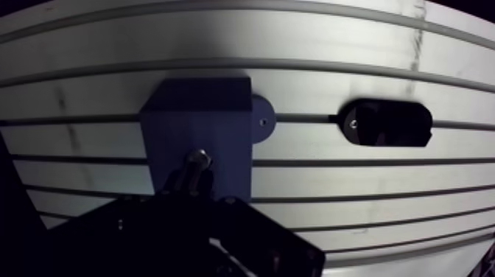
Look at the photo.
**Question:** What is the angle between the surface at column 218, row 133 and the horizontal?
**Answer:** 1 deg

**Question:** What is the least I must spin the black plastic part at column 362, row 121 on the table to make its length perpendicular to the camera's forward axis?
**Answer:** 3 deg

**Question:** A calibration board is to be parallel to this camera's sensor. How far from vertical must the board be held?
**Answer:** 60 deg

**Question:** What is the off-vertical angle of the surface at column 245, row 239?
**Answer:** 33 deg

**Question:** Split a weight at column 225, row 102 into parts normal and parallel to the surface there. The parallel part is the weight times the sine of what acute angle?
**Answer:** 90 deg

